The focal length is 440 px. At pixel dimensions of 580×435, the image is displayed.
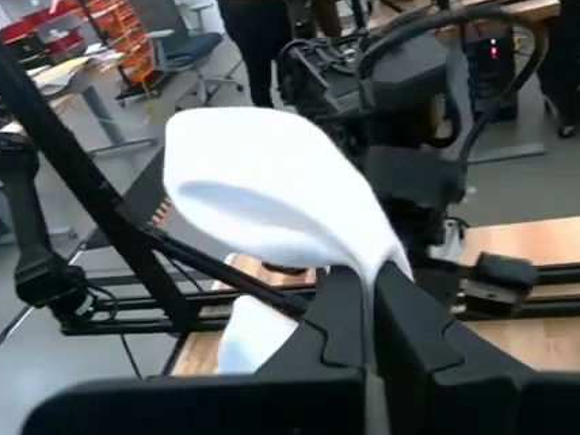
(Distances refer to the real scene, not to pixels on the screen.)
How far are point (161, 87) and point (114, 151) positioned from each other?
95.8cm

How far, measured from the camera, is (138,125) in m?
4.035

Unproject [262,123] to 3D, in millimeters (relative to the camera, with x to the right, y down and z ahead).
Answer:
(-7, -25, 120)

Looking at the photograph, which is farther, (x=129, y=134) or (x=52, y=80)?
(x=129, y=134)

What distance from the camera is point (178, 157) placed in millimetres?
120

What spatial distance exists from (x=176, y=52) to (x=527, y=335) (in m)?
3.843

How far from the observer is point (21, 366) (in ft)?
7.062

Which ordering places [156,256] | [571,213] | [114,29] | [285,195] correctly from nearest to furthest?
[285,195] < [156,256] < [571,213] < [114,29]

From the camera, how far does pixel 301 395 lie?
35mm

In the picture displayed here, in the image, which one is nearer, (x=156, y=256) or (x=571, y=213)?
(x=156, y=256)

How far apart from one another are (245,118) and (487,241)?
2.097ft

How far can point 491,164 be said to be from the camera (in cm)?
202.4

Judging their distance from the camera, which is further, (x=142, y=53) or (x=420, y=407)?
(x=142, y=53)

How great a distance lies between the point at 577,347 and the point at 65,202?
348.4 cm

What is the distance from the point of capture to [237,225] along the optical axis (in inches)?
4.58

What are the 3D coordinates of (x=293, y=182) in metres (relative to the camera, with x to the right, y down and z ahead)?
(0.001, -0.009, 0.109)

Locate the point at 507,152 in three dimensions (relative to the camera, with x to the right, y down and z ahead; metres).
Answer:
(1.056, -0.316, 2.041)

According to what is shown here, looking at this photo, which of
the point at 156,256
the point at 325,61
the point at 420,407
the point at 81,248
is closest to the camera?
the point at 420,407

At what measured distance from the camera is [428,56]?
0.904ft

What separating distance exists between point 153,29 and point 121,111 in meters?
0.843

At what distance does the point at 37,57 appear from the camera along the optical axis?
3698 millimetres

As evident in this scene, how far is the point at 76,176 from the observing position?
22.55 inches

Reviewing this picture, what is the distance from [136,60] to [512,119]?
3118 mm
